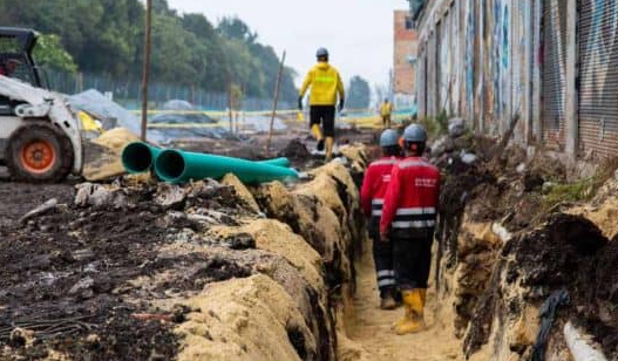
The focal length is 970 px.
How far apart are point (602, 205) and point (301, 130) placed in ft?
132

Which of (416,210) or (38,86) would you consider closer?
(416,210)

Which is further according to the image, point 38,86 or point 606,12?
point 38,86

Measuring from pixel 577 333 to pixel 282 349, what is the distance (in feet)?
4.37

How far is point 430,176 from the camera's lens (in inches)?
367

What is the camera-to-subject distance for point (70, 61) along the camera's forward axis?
4921 centimetres

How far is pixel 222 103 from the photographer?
76.8m

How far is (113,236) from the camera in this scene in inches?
258

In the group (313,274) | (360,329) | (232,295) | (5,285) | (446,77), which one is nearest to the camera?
(232,295)

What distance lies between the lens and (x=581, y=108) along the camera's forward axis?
848cm

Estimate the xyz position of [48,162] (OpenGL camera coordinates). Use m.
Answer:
(-3.91, 0.27, -14.45)

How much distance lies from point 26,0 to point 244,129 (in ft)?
51.0

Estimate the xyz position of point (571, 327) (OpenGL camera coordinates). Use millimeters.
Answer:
(1215, -681, -4548)

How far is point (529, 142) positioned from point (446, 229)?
1.49 metres

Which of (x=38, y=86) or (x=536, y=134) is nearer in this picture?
(x=536, y=134)

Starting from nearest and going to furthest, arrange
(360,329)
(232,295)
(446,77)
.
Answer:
(232,295)
(360,329)
(446,77)

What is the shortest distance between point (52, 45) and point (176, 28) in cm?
3230

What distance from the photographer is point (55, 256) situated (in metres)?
5.91

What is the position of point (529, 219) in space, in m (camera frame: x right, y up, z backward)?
(1.62, -0.29, -7.21)

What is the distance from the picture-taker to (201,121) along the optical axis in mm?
41333

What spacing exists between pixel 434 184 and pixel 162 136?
931 inches

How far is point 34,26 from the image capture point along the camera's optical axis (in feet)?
177

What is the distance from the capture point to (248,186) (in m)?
8.53
